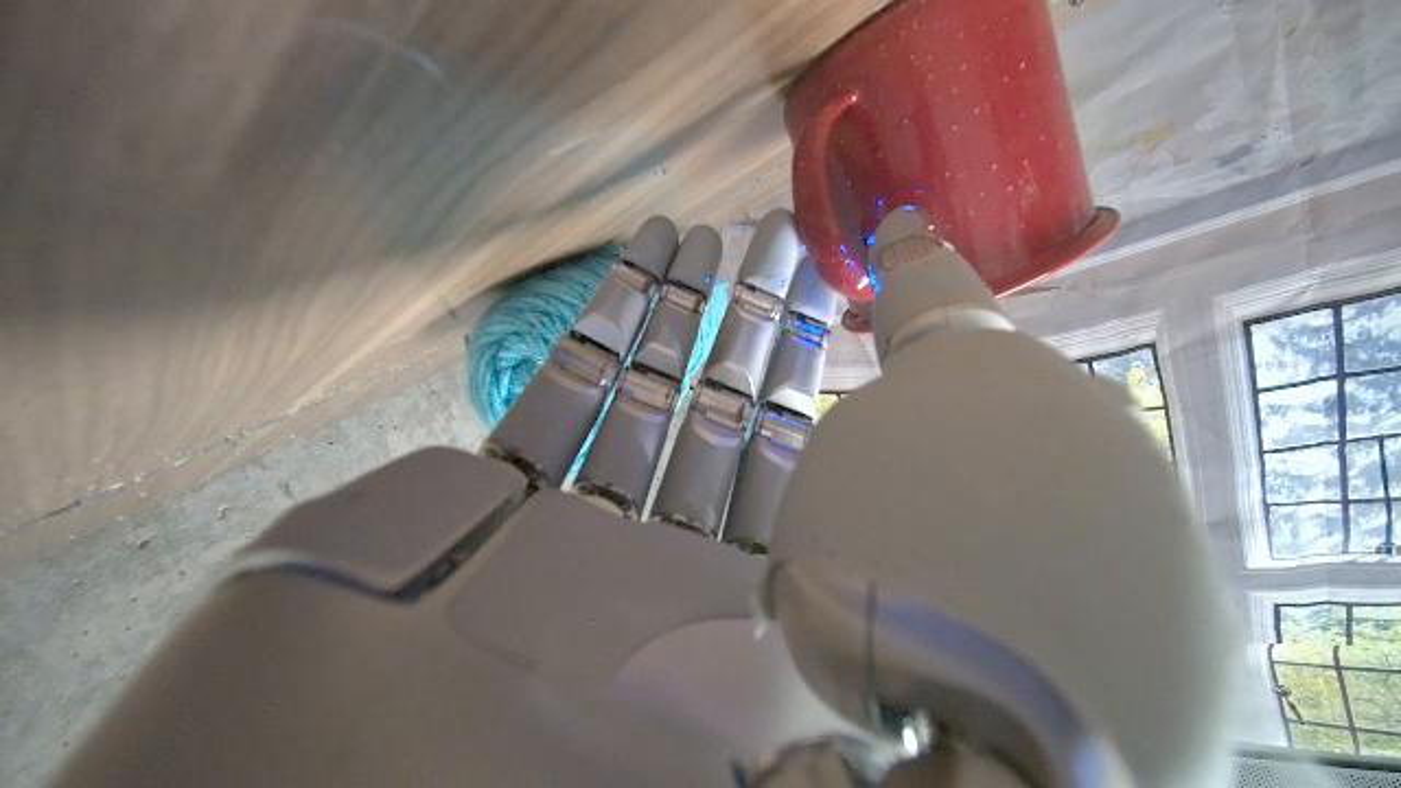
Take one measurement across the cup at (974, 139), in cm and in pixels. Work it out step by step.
Physical span: about 8.2 cm
Opposite edges: (795, 194), (1071, 110)
Span in the image = sqrt((1071 - 795)^2 + (194 - 110)^2) = 288 px
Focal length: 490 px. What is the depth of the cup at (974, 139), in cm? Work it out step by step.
Depth = focal length * physical span / span in the image = 490 * 8.2 / 288 = 14.0 cm
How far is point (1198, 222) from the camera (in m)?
0.447
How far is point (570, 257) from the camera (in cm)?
25.7
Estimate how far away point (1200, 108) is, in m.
0.421
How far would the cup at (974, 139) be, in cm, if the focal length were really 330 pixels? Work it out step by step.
Depth = focal length * physical span / span in the image = 330 * 8.2 / 288 = 9.4 cm
